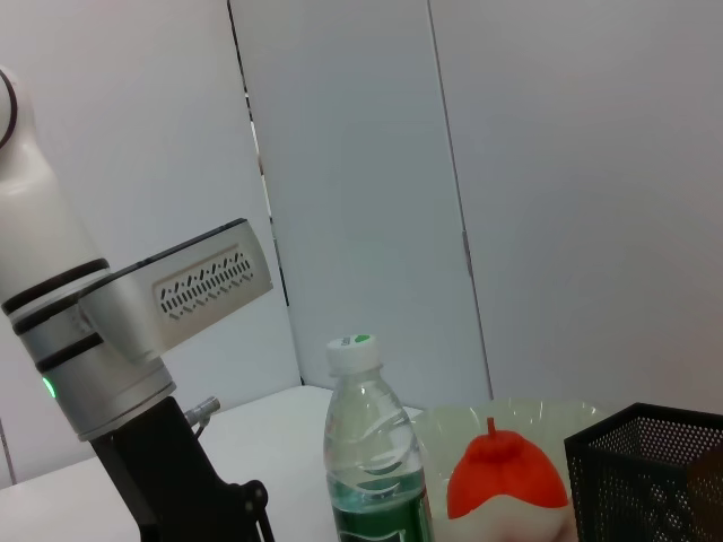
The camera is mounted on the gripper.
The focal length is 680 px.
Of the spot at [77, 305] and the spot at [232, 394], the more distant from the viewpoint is the spot at [232, 394].
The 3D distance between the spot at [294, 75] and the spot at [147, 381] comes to 59.3 centimeters.
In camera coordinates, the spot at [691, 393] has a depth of 54.6 centimeters.
